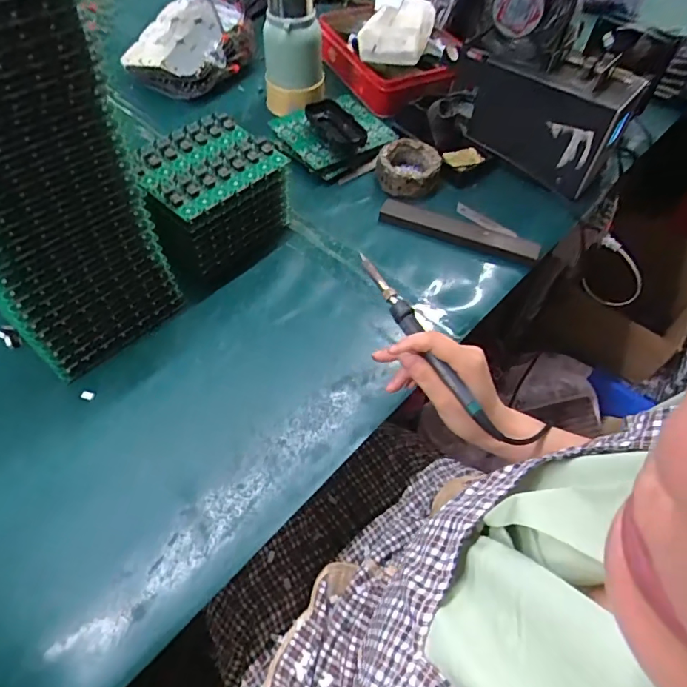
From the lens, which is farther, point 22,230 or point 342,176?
point 342,176

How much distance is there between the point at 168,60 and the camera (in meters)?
0.758

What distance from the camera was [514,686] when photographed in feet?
0.647

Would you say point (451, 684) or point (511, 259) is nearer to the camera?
point (451, 684)

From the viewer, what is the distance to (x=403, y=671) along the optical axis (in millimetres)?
241

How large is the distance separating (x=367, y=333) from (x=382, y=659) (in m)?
0.341

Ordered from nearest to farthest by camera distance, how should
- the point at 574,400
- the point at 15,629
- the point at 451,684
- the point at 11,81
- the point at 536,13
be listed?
the point at 451,684
the point at 11,81
the point at 15,629
the point at 536,13
the point at 574,400

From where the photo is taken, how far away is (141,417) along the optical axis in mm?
478

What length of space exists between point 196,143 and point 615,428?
99.9 centimetres

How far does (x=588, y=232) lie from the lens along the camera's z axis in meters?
0.761

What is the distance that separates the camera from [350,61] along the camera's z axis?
80.6cm

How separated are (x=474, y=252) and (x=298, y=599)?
449 millimetres

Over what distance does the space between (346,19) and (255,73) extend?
19.3 cm

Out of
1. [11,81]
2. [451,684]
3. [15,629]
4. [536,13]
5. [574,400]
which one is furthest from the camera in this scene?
[574,400]

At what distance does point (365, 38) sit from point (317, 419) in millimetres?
586

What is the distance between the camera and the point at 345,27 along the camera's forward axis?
87.3cm

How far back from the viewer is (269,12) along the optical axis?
0.686m

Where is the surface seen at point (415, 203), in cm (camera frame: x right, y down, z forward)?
(9.8, -19.0, 66.9)

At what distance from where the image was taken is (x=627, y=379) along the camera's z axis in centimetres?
112.9

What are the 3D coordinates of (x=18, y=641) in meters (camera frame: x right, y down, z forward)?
(-0.242, 0.222, 0.368)

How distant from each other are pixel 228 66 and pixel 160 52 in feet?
0.343

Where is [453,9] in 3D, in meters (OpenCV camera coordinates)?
(0.209, -0.635, 0.938)

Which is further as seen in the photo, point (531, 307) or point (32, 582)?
point (531, 307)
